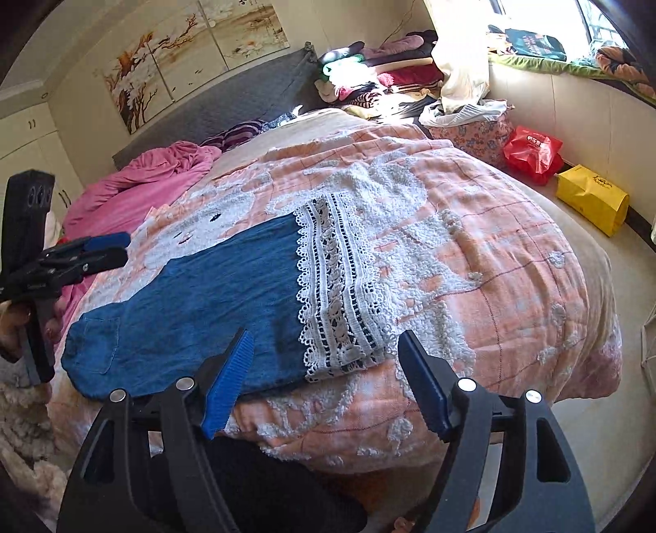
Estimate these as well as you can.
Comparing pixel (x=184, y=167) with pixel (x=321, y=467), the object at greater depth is pixel (x=184, y=167).
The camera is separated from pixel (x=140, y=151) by 68 in.
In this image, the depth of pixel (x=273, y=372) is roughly 7 in.
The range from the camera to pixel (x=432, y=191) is 11 in.
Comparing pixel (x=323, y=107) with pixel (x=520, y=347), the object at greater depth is pixel (x=323, y=107).
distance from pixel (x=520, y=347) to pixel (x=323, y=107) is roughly 86 in
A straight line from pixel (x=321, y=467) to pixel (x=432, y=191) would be 12 in long.
